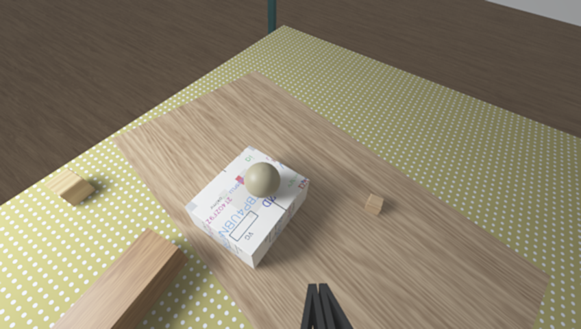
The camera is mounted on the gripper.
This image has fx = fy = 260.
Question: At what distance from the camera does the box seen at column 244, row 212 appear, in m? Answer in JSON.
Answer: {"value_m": 0.299}

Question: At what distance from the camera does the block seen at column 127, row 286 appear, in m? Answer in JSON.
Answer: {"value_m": 0.252}

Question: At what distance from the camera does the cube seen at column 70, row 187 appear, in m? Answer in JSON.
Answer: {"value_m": 0.327}

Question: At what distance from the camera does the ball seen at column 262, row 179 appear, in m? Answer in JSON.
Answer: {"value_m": 0.281}

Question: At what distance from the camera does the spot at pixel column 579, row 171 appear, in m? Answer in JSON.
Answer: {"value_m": 0.438}

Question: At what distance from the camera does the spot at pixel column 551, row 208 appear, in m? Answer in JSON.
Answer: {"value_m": 0.389}

